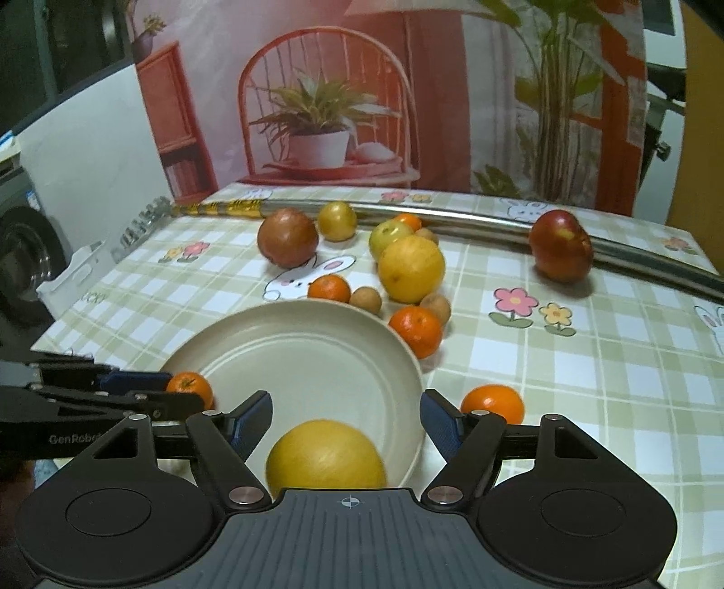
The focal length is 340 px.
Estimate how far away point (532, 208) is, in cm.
41.3
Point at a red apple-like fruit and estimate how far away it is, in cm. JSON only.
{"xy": [559, 242], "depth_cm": 25.0}
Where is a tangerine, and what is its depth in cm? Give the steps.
Pixel: (418, 325)
Edge pixels: (402, 308), (437, 348)
Size in pixels = sqrt((437 - 402)**2 + (348 - 308)**2) = 53 px
True size ~ 3.8 cm
Distance = focal length * true size / size in pixels = 340 * 3.8 / 53 = 24.4 cm
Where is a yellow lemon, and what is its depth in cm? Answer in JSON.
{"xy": [411, 267], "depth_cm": 26.0}
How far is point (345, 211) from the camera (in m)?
0.370
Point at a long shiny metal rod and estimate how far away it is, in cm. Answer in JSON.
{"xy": [627, 258], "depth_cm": 26.7}
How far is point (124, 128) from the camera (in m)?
0.979
